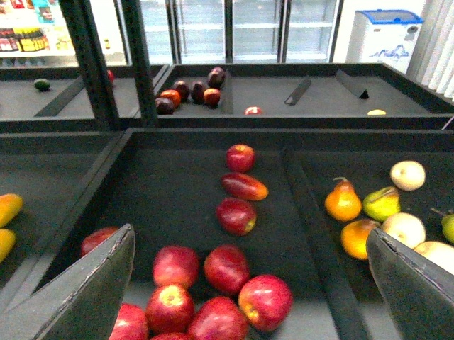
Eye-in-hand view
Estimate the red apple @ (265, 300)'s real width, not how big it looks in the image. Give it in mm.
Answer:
approximately 79 millimetres
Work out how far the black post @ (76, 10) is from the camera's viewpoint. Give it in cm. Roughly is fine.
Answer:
approximately 74 centimetres
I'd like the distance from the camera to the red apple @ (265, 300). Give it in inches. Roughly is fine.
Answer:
approximately 17 inches
